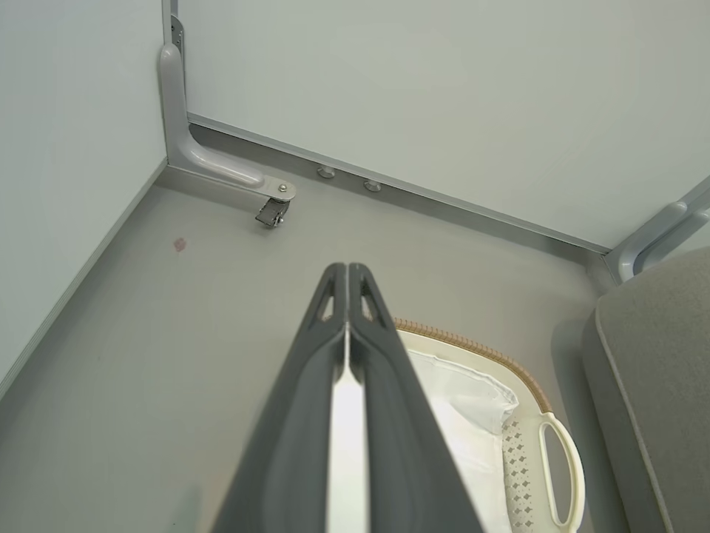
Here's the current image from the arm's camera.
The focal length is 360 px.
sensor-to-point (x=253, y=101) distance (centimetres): 60.3
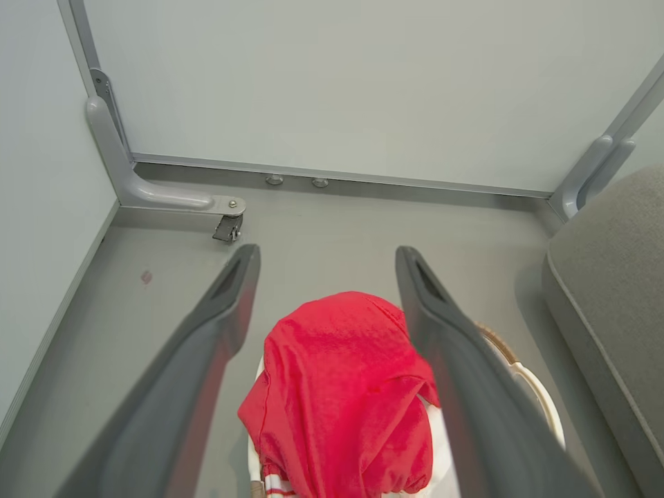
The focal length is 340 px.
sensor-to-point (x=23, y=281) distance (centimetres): 33.9
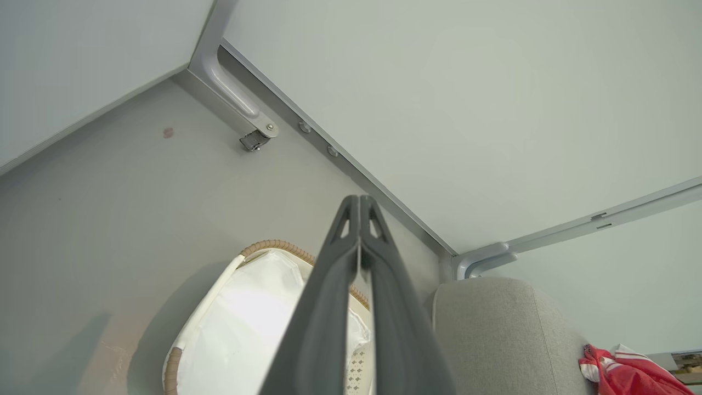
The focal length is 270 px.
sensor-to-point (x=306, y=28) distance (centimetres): 53.6
